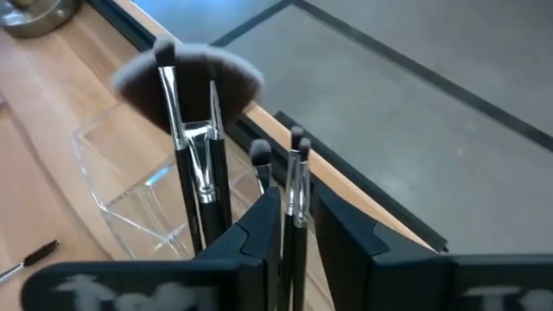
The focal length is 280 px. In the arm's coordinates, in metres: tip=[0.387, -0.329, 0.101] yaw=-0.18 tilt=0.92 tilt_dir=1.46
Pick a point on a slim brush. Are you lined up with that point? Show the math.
Slim brush: at (296, 187)
Going straight down, the gripper lands at: (302, 209)
Offset right in the picture ~ -0.001 m
Offset up in the picture ~ 0.008 m
Picture right, in the arm's axes = (cos(yaw), sin(yaw)) = (cos(-0.18), sin(-0.18)) = (0.984, -0.179)
Picture up, in the arm's axes = (-sin(yaw), cos(yaw)) = (0.179, 0.984)
Move = offset right * picture right + offset up * picture up = -0.001 * (0.984, -0.179) + 0.008 * (0.179, 0.984) = (0.000, 0.008) m
Goal = tip + move = (0.387, -0.329) + (0.000, 0.008) = (0.387, -0.321) m
Distance to move = sqrt(0.000**2 + 0.008**2) = 0.008 m
Lined up (within 0.02 m)? 0.008 < 0.02, so yes
